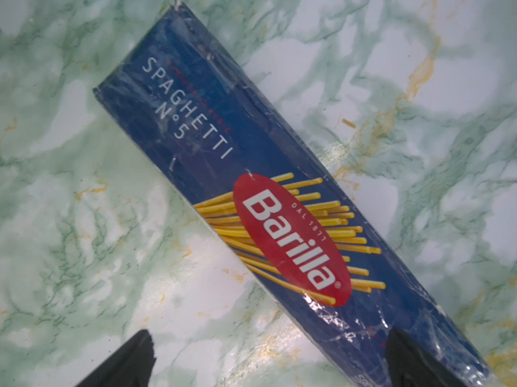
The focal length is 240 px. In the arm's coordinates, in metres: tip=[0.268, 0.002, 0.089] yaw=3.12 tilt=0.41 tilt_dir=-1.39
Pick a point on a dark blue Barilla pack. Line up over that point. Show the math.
Dark blue Barilla pack: at (277, 204)
Where the gripper would land: (268, 302)
Offset right in the picture ≈ 0.005 m
Offset up in the picture ≈ 0.050 m
Picture right, in the arm's axes = (cos(yaw), sin(yaw)) = (cos(3.12), sin(3.12)) = (-1.000, 0.022)
Picture up, in the arm's axes = (-sin(yaw), cos(yaw)) = (-0.022, -1.000)
Move = offset right · picture right + offset up · picture up = 0.005 · (-1.000, 0.022) + 0.050 · (-0.022, -1.000) = (-0.006, -0.050) m
Goal = tip + move = (0.268, 0.002) + (-0.006, -0.050) = (0.262, -0.048) m
Distance to move = √((-0.006)² + (-0.050)²) = 0.050 m
Lined up to begin with (within 0.02 m)? 0.050 ≥ 0.02, so no
